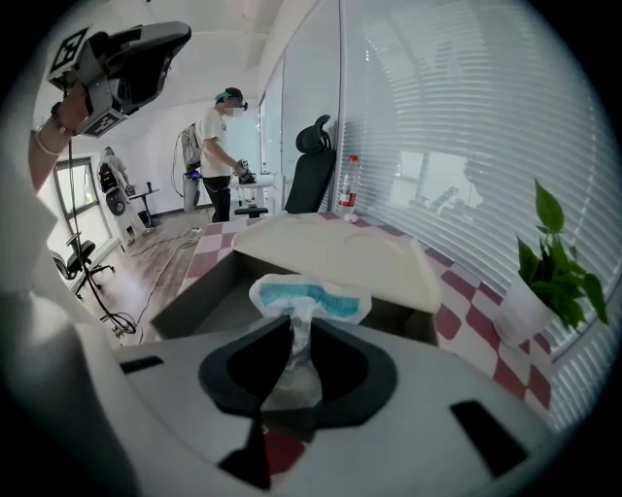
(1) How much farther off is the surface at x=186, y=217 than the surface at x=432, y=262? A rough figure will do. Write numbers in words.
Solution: two hundred thirty-three centimetres
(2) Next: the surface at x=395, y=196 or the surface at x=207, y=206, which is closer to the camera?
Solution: the surface at x=395, y=196
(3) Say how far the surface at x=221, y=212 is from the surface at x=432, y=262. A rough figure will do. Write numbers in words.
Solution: one hundred sixty-five centimetres
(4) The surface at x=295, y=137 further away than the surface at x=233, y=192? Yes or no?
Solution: no
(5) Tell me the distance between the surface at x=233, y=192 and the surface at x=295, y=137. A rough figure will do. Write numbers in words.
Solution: two hundred twenty-two centimetres
